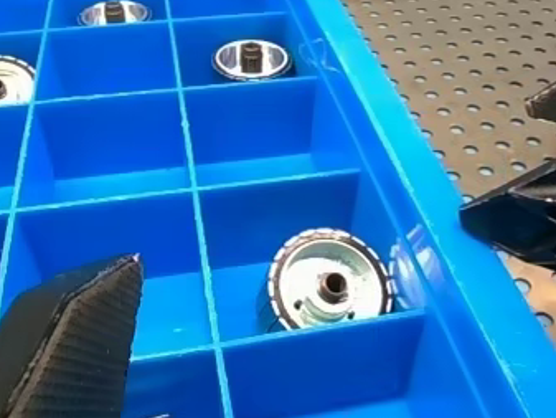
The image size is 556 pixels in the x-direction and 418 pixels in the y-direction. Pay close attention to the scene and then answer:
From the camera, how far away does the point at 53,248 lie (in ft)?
0.63

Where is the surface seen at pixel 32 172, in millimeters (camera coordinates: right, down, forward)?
(-78, -12, 209)

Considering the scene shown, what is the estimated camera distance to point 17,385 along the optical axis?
0.07 meters

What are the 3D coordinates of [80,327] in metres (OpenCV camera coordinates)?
(-0.024, 0.014, 0.080)

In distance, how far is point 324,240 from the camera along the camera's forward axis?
0.604 feet

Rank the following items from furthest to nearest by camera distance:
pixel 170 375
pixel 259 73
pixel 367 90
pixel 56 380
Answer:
pixel 259 73 > pixel 367 90 > pixel 170 375 > pixel 56 380

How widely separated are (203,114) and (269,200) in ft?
0.19

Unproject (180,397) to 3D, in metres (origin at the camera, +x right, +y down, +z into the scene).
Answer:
(-0.023, 0.045, 0.160)

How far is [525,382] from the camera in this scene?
127mm

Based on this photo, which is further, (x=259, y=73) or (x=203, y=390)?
(x=259, y=73)

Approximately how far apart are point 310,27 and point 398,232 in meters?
0.10

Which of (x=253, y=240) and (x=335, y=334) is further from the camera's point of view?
(x=253, y=240)

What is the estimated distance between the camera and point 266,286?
18.2cm

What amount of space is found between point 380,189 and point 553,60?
0.23m

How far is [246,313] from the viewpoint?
203 mm

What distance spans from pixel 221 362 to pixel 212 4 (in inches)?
8.32

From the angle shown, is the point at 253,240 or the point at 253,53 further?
the point at 253,53

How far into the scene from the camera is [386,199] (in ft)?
0.60

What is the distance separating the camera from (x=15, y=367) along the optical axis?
0.226ft

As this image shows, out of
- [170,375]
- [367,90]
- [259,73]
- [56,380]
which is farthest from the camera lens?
[259,73]

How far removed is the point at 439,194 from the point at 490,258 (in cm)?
2.4

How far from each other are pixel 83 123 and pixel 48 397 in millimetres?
177

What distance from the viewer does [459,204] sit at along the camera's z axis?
164mm
